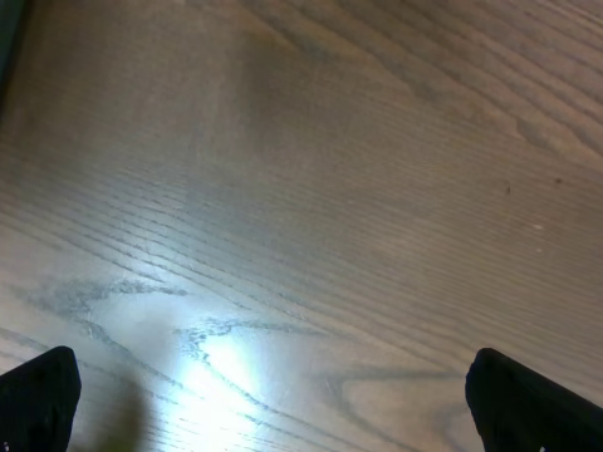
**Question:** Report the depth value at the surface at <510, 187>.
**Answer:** 305 mm.

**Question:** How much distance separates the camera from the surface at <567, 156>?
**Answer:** 307 mm.

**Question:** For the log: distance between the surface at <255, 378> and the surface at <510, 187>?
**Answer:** 234 mm.

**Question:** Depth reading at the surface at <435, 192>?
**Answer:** 298 mm.

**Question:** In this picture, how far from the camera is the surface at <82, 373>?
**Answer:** 287 mm.

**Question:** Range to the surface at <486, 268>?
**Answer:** 315 mm.

